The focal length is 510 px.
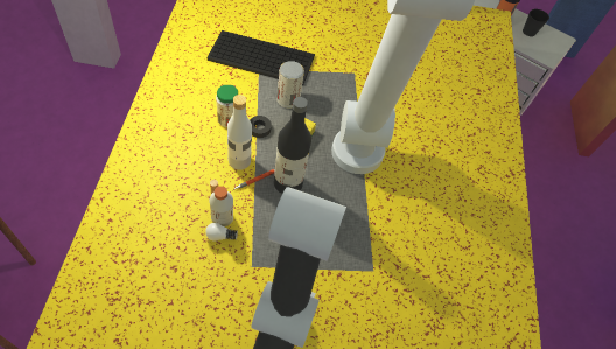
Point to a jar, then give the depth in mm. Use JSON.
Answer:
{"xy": [225, 103], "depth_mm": 1315}

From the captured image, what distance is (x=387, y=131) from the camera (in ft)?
4.097

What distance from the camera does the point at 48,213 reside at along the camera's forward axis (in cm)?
216.7

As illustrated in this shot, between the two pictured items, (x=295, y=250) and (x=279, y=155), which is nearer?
(x=295, y=250)

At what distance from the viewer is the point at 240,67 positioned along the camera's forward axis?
1.517 meters

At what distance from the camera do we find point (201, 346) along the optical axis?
1.050 meters

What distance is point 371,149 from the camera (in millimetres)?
1328

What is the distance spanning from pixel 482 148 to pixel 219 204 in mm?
758

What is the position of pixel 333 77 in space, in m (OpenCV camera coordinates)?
(0.071, -0.287, 1.548)

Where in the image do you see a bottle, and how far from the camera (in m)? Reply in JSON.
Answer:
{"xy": [239, 135], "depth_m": 1.208}

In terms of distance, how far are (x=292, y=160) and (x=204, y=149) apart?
297mm

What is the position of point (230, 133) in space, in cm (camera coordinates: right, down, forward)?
(-18.7, -9.7, 121.4)

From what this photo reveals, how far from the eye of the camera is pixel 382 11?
174.7 centimetres

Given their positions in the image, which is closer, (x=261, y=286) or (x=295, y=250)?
(x=295, y=250)

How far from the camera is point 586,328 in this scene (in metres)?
2.164

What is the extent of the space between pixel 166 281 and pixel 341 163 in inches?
21.22

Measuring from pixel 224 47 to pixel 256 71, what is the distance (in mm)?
131

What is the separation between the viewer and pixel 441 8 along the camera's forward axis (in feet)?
2.695

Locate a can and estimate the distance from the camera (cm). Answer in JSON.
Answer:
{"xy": [289, 83], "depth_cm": 137.5}
